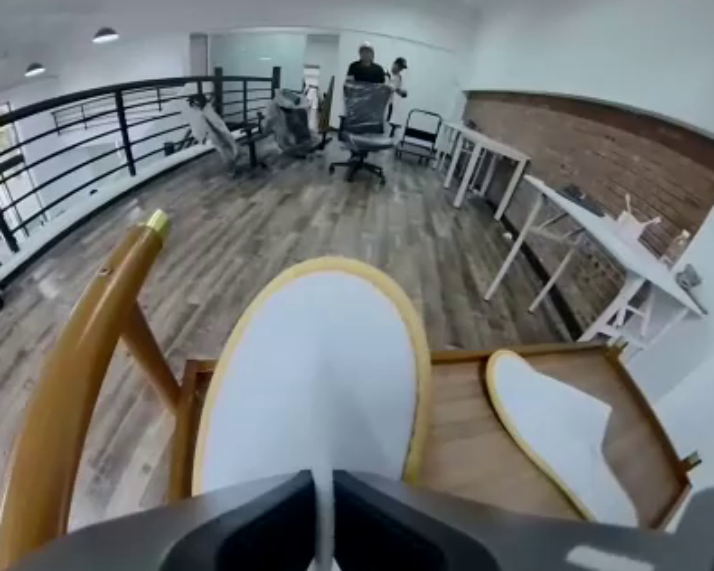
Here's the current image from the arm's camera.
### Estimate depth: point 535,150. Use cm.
around 248.8 centimeters

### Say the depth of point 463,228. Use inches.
around 99.5 inches

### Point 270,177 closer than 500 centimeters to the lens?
yep

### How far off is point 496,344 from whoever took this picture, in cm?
around 135.4 centimeters

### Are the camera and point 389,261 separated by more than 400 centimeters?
nope

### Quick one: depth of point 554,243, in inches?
around 81.0 inches

